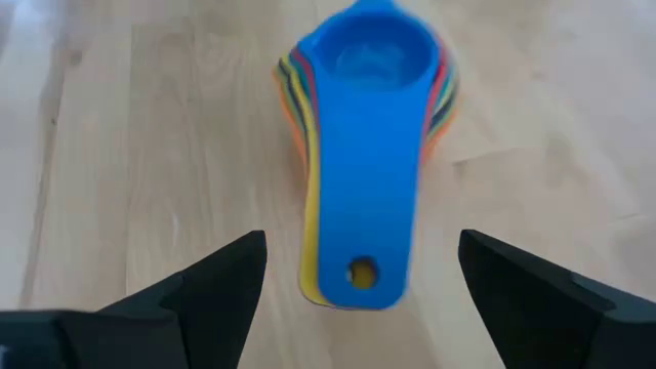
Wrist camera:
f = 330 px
In the hand cam, gripper up or down to aim squarely at the nested measuring cups at [360, 154]?
Up.
How far forward of the tool tip is the nested measuring cups at [360, 154], along the tool axis (millimetres)?
About 21 millimetres.
